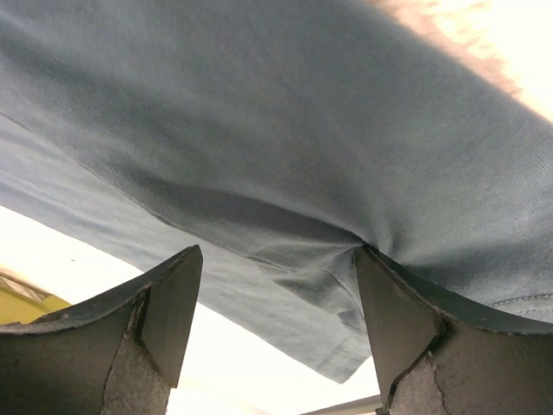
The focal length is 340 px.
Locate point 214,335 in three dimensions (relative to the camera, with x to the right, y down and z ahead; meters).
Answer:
(-0.068, 0.128, 0.341)

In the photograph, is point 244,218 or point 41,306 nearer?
point 244,218

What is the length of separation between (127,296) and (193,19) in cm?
8.0

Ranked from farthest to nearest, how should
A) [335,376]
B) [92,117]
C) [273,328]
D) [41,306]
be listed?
[41,306] > [335,376] > [273,328] > [92,117]

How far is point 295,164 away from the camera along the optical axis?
0.417 feet

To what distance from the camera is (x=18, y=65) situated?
0.138 m

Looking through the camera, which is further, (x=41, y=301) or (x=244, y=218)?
(x=41, y=301)

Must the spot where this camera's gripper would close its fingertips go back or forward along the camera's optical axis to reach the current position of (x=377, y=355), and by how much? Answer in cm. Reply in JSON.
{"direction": "back", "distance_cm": 2.9}

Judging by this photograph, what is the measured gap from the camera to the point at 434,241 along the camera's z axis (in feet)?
0.429

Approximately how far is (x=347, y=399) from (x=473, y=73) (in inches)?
14.52

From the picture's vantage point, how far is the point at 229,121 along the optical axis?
0.403 ft

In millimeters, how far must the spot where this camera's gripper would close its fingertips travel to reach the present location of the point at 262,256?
27

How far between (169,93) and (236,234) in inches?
2.93

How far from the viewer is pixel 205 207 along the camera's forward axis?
16.8 centimetres

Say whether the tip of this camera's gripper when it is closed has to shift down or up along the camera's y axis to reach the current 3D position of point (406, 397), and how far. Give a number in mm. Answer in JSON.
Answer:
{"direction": "down", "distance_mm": 33}

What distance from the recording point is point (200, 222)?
176 mm

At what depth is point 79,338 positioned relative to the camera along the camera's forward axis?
6.0 cm

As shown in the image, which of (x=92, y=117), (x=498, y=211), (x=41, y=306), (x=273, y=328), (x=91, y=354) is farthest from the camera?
(x=41, y=306)

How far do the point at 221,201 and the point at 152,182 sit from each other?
3.8cm

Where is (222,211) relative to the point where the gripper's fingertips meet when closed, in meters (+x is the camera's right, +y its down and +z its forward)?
(-0.027, -0.017, 0.015)

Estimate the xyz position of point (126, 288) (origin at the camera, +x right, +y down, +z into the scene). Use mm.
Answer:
(-44, 22, 95)

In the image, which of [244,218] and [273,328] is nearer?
[244,218]

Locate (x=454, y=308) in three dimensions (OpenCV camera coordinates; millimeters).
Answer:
(40, 23, 78)

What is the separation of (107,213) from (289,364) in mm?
223

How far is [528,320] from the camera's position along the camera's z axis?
0.068 m

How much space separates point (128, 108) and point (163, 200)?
5.3 cm

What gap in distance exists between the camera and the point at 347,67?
0.307 ft
